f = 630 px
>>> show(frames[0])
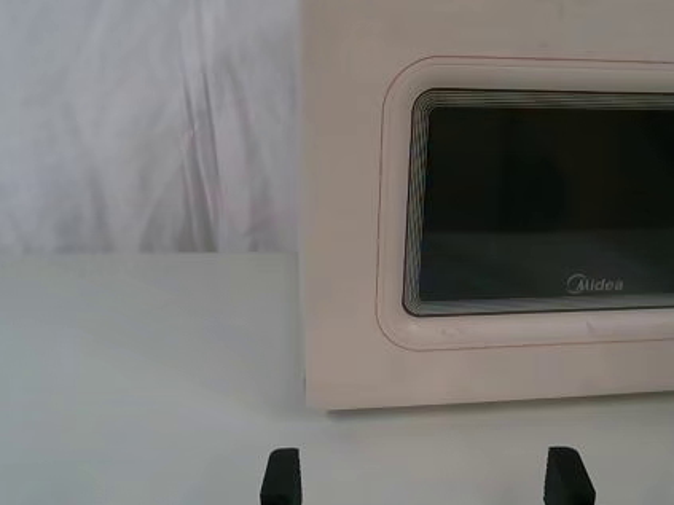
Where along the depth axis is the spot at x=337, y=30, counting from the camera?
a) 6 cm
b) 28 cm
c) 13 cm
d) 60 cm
b
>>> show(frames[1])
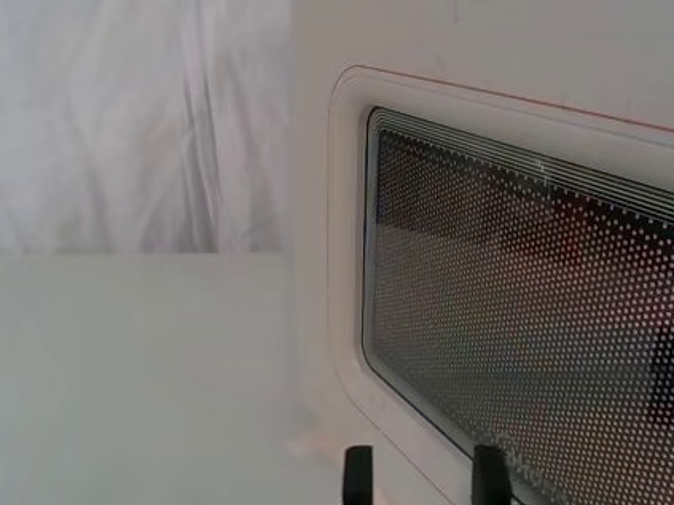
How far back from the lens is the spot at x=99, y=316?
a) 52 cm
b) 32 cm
a
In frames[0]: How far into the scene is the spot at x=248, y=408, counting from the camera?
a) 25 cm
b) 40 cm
b
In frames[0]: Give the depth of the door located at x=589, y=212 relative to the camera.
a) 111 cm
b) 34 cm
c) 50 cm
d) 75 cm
b
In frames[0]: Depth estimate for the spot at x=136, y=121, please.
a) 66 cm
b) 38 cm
a
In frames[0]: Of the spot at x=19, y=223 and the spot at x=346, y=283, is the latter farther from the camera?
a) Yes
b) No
b
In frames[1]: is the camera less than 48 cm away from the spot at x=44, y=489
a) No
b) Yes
b
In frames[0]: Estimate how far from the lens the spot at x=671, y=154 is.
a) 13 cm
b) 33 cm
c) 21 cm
b
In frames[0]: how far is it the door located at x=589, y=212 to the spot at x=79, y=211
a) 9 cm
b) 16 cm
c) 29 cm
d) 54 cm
d
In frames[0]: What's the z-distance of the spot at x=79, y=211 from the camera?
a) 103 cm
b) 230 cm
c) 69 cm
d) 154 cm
c
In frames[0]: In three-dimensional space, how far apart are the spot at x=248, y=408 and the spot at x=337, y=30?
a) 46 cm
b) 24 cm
b
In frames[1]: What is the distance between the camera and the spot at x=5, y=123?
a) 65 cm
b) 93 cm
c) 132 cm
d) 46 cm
a
